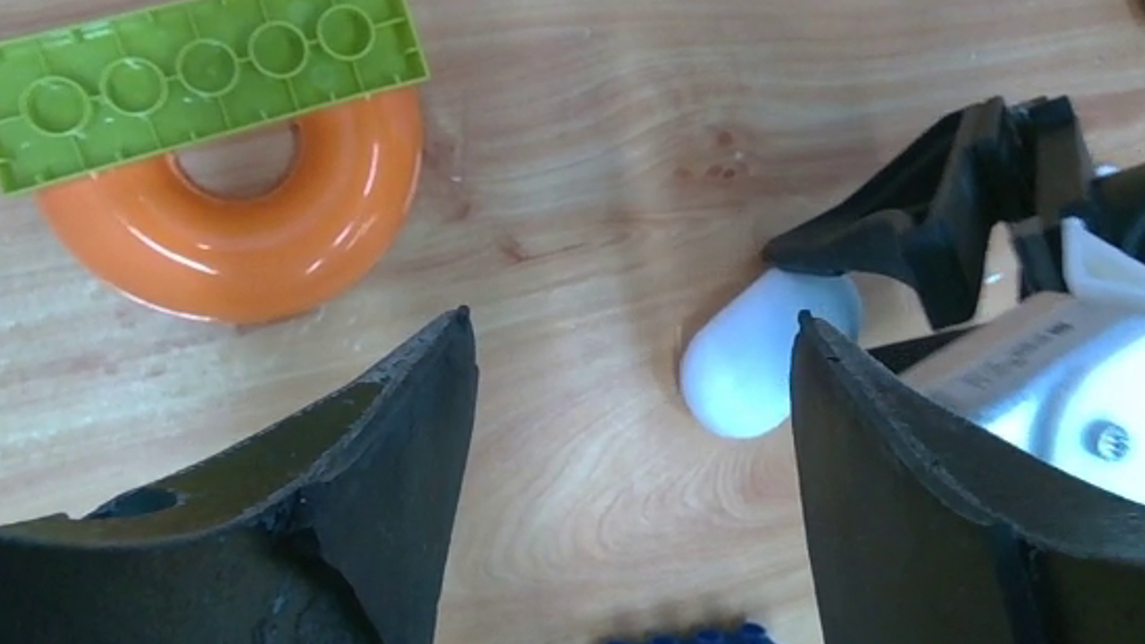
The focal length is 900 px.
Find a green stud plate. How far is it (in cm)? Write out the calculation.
Location: (96, 94)
Opposite edges: (170, 4), (207, 138)
Size in pixels = sqrt((207 - 170)^2 + (138 - 4)^2) = 139 px
Actual size ≈ 3.2 cm
Depth = focal length * actual size / size in pixels = 900 * 3.2 / 139 = 20.7 cm
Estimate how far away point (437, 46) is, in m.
0.257
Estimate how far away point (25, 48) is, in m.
0.194
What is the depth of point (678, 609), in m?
0.295
